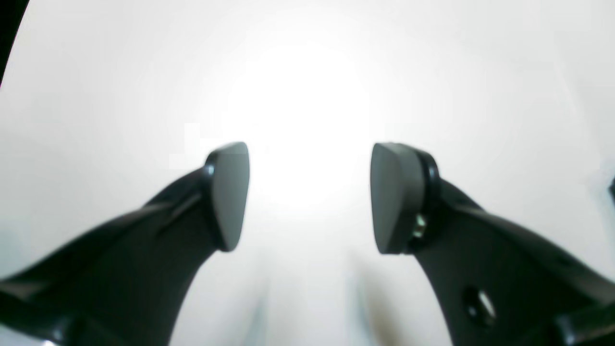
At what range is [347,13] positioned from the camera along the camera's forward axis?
0.922 ft

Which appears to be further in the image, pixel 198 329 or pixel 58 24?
pixel 58 24

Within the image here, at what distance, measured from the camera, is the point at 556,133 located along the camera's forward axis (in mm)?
243

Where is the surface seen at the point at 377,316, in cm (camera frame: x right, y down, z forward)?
(5.1, 11.0, 20.2)

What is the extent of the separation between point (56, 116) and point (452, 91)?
0.391m

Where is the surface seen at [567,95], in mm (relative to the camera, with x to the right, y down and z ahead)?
(251, -79, 253)

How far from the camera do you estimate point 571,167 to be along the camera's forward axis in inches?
9.20

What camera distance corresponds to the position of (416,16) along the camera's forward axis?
278 millimetres

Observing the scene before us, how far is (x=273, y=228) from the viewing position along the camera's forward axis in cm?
22.1

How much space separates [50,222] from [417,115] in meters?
0.348

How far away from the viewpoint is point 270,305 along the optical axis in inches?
8.05

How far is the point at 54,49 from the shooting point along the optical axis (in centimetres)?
27.8

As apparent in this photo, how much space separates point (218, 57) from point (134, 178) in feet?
0.475

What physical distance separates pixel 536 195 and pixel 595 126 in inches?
3.92

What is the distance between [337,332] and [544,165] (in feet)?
0.765

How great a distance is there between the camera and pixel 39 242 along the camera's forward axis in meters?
0.224

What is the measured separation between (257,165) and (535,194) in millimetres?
247

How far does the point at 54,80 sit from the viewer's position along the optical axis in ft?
0.875

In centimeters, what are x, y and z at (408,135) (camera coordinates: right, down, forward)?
(8.9, -3.7, 24.2)
